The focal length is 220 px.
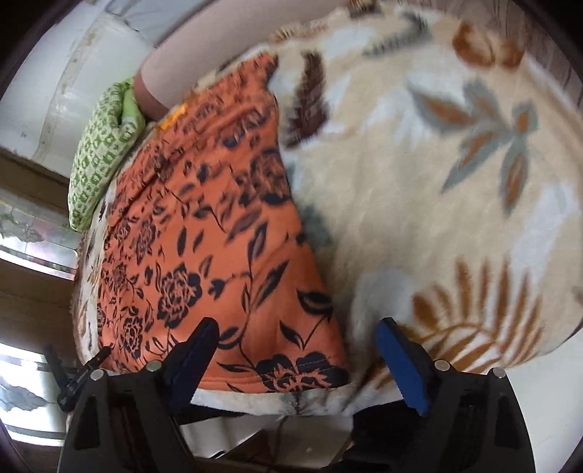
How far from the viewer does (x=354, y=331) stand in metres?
0.129

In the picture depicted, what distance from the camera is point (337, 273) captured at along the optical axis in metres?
0.143

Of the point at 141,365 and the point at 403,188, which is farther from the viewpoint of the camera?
the point at 141,365

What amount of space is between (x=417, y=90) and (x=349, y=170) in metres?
0.109

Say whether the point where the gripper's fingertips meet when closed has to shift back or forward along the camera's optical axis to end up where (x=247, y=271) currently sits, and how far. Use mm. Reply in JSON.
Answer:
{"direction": "forward", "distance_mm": 32}

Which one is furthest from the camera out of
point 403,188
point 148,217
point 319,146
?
point 148,217

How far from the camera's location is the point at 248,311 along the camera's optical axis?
0.149 metres

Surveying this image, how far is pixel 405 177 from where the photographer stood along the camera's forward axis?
0.132 metres

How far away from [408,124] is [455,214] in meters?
0.080

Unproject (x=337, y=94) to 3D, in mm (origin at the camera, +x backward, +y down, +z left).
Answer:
(-184, -167, -43)

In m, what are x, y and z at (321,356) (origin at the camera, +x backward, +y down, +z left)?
(-0.121, 0.058, -0.015)

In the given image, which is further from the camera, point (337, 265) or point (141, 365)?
point (141, 365)

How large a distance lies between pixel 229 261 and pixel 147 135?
72.0cm

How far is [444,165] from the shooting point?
0.122m

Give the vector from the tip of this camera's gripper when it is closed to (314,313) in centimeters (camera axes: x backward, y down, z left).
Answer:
(0.1, -0.3, -1.0)

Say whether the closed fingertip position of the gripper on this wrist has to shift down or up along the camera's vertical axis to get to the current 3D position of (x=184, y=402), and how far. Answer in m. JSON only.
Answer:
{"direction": "down", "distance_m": 0.021}

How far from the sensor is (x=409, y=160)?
13.3cm

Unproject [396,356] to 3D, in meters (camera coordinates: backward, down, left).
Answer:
(-0.085, 0.045, -0.045)

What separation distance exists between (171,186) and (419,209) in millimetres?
310

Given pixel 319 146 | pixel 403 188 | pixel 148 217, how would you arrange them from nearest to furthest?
pixel 403 188, pixel 319 146, pixel 148 217

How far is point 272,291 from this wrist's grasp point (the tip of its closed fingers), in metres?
0.024

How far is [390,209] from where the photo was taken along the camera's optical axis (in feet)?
0.440

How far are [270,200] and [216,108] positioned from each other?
0.246 m

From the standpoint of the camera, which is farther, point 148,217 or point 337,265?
point 148,217

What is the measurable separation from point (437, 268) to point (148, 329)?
10.90 inches

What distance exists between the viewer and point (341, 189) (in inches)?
6.18

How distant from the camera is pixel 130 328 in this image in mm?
226
